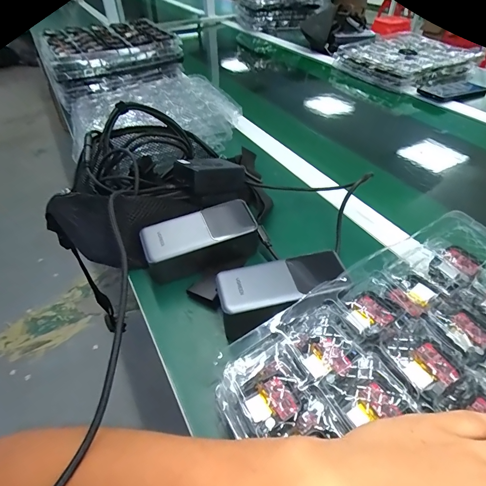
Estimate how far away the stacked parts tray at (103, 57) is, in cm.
84.1
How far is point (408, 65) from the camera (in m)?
0.898
